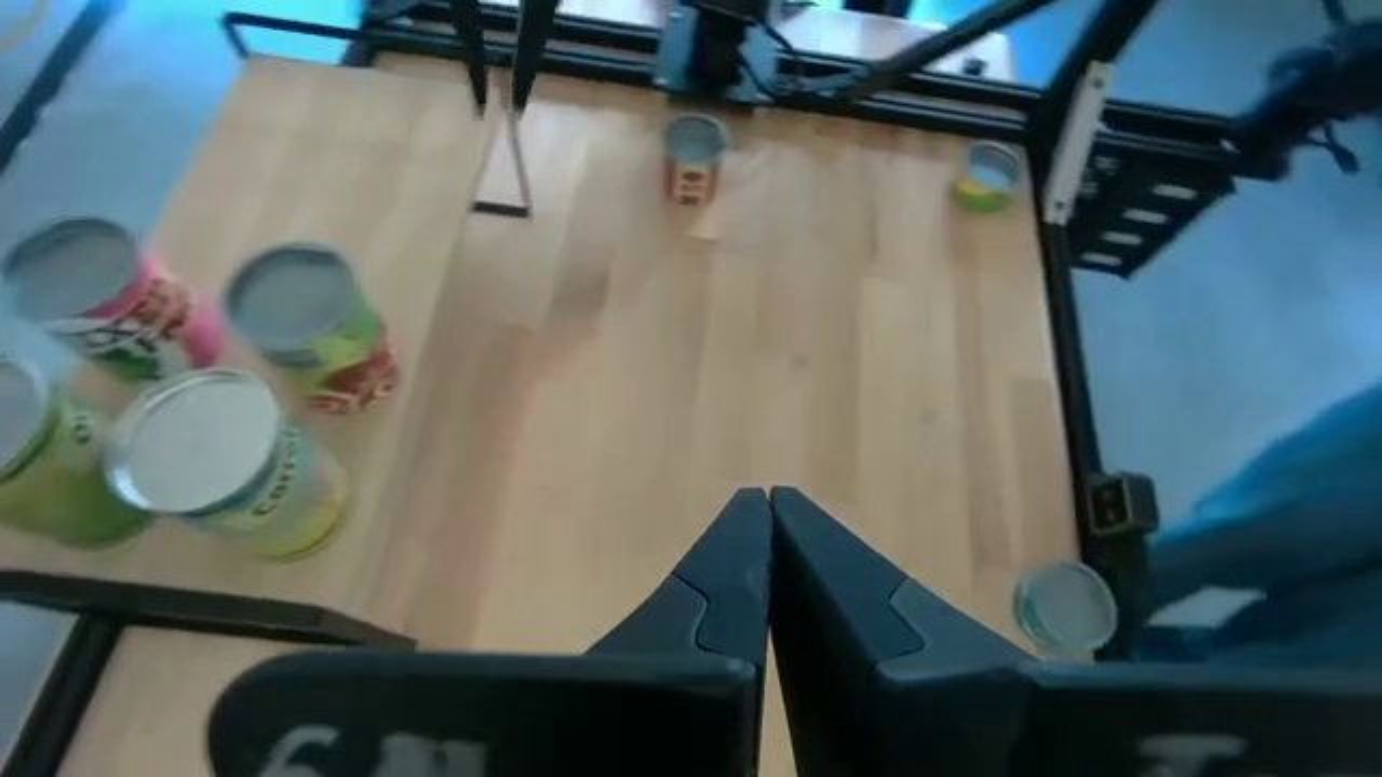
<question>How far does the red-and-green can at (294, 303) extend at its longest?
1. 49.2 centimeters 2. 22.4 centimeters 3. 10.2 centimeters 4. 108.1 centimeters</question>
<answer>3</answer>
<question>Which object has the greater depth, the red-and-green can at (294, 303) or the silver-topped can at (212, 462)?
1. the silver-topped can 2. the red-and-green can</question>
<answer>2</answer>
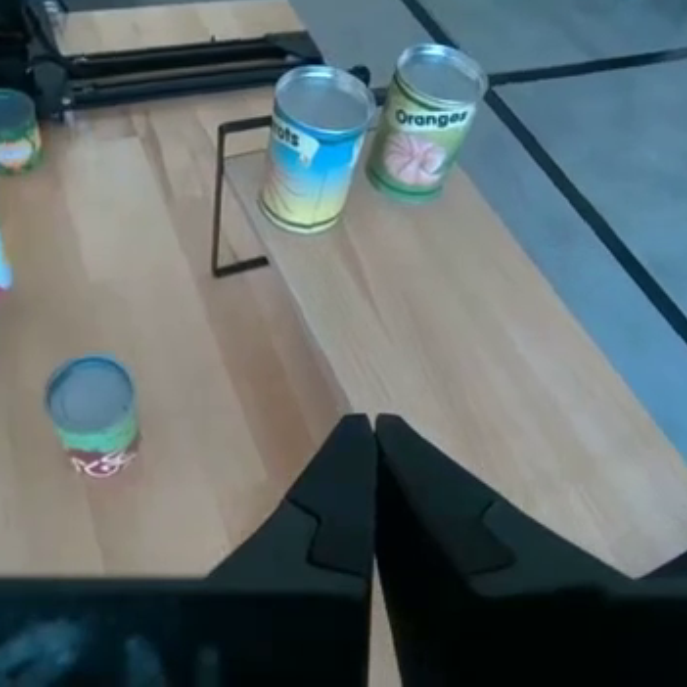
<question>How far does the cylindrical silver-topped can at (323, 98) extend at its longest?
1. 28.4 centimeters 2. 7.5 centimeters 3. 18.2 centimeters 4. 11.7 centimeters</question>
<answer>4</answer>
